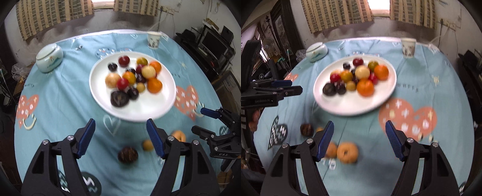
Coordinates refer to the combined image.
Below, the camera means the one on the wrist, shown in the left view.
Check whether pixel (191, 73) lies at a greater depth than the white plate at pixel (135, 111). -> yep
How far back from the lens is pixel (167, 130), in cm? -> 20.7 cm
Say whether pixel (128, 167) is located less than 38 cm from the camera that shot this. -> yep
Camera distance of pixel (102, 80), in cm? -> 26.8 cm
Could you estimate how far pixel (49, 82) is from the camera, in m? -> 0.266 m
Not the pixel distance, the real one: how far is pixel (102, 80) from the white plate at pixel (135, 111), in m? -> 0.131 m
